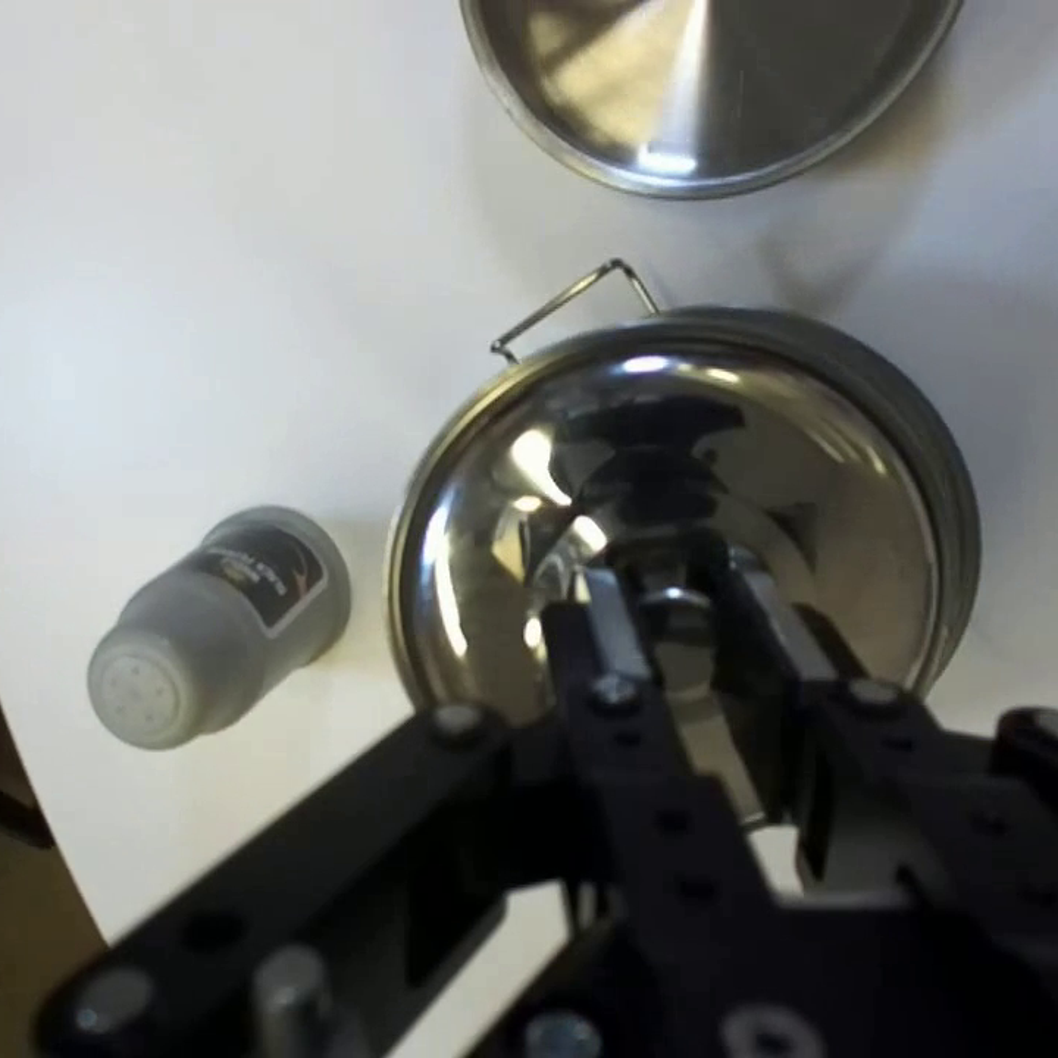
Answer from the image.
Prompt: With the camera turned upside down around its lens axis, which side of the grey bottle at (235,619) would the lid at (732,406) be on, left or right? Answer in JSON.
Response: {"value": "left"}

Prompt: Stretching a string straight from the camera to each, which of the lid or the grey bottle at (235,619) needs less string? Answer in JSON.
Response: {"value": "the lid"}

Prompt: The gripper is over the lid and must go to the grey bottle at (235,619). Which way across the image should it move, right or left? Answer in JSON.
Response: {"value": "left"}

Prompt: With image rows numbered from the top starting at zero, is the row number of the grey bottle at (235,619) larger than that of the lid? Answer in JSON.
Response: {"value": "yes"}

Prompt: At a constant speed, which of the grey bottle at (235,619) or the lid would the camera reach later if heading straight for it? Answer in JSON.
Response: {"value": "the grey bottle"}

